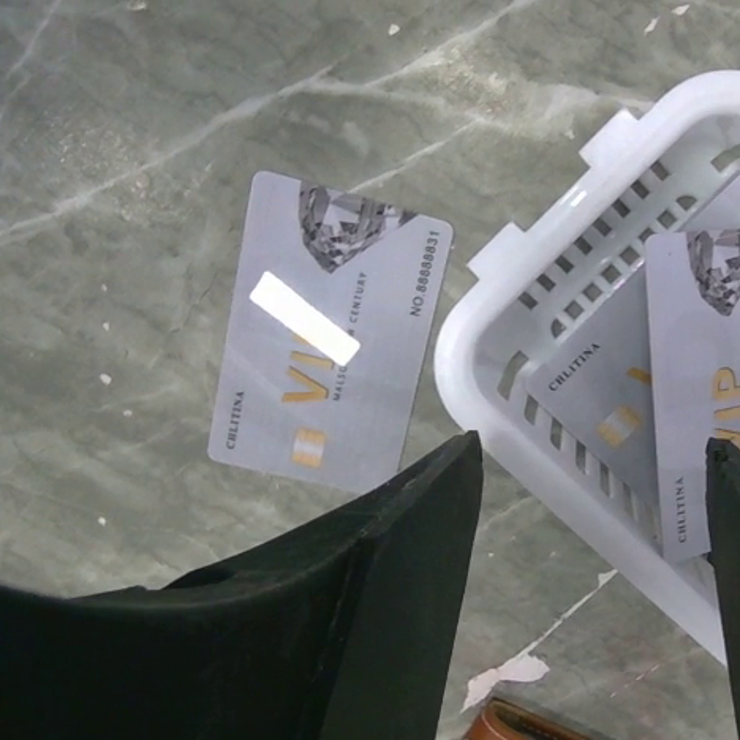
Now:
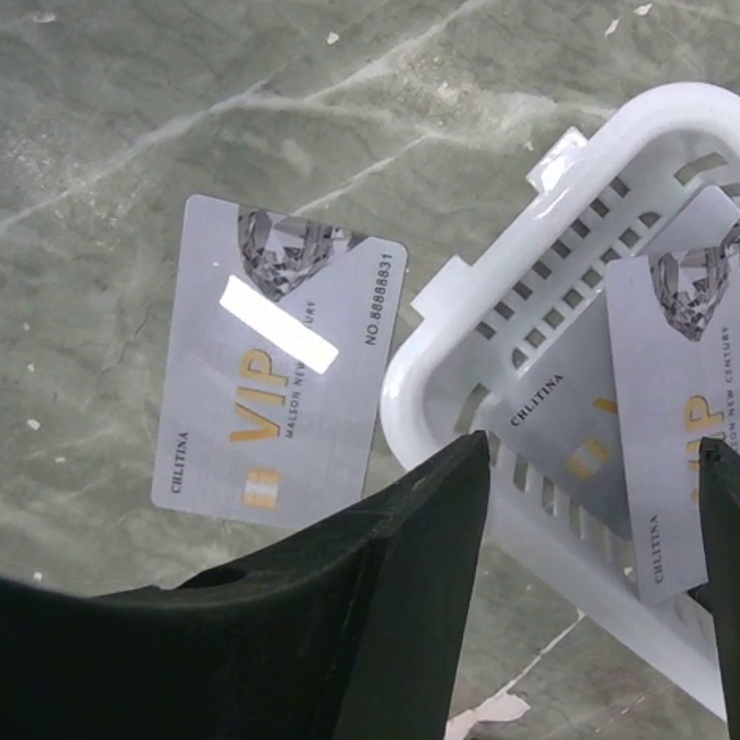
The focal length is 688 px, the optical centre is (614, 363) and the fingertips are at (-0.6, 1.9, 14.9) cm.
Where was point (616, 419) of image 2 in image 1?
[649, 387]
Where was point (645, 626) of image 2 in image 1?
[669, 582]
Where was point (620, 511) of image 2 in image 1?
[648, 475]
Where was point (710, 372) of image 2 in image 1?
[739, 346]
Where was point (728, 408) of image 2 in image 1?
out of view
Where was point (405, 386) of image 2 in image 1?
[452, 348]
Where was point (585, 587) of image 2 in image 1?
[614, 542]
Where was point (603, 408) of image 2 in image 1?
[635, 377]
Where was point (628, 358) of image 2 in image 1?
[662, 329]
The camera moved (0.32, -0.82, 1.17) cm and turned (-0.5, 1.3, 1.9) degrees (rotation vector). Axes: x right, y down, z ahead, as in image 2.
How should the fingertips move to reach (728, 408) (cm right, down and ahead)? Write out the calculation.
Same point in image 1: out of view, so can't triangulate
Estimated depth: about 18.1 cm
Right of the camera = (x - centre x) * depth / focal length = (728 - 614) * 18.1 / 688 = 3.0 cm
Down from the camera = (y - centre y) * depth / focal length = (408 - 363) * 18.1 / 688 = 1.2 cm
Offset = (right, down, depth) - fingertips = (3.0, 1.2, 18.1) - (-0.6, 1.9, 14.9) = (3.6, -0.7, 3.2) cm
Would the fingertips close on that exact spot? no
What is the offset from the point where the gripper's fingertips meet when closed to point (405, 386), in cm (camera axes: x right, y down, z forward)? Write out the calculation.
Same point in image 1: (452, 348)
Lens distortion: small
With the camera's turn undone = (452, 348) rotated by (0.5, -1.3, -1.9) degrees = (435, 348)
Shift in y = 348 - 386 = -38 px
Pixels from centre = 348 - 363 = -15 px
Depth = (focal length * move down - pixels from centre * move ahead) / shift = (688 * (-0.82) - (-15) * 1.17) / (-38) = (-564.16 - (-17.55)) / (-38) = -546.61 / (-38) = 14.4 cm
Right of the camera = (x - centre x) * depth / focal length = (405 - 614) * 14.4 / 688 = -4.4 cm
Down from the camera = (y - centre y) * depth / focal length = (386 - 363) * 14.4 / 688 = 0.5 cm
Offset = (right, down, depth) - fingertips = (-4.4, 0.5, 14.4) - (-0.6, 1.9, 14.9) = (-3.8, -1.4, -0.5) cm
Would the fingertips close on that exact spot? maybe
